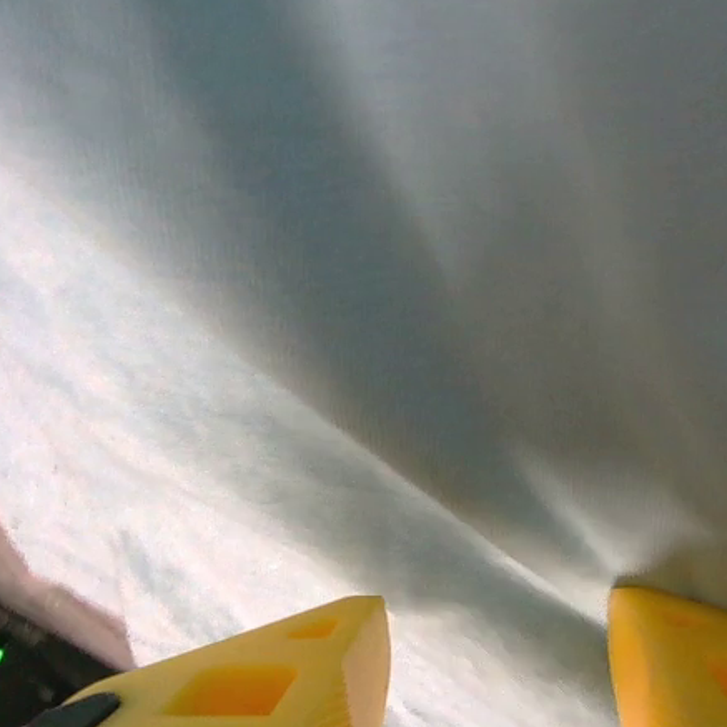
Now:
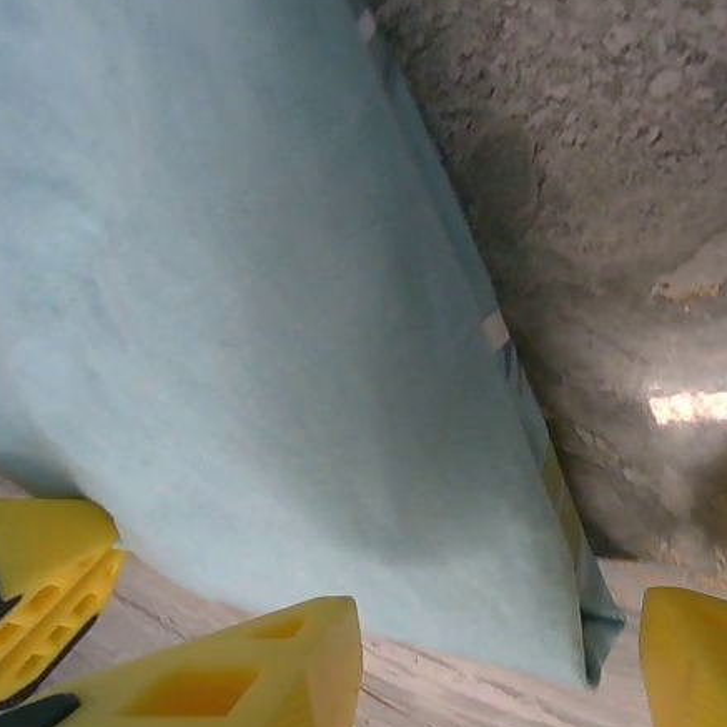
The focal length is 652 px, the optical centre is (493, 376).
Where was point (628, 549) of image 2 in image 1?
moved
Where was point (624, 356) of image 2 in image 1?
moved
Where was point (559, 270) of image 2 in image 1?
moved
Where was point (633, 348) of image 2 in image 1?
moved
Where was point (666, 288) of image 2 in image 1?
moved
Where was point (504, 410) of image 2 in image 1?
moved
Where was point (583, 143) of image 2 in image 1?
moved
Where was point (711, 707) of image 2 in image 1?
on the gripper
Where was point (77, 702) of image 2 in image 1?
on the gripper
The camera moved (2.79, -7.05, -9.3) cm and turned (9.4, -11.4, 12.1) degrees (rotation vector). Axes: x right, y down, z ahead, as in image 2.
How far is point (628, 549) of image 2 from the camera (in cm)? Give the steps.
Match in image 1: it moved, so can't triangulate
Depth by eye: about 10.9 cm
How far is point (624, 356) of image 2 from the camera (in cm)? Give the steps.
Match in image 1: it moved, so can't triangulate
Depth by eye: about 8.8 cm
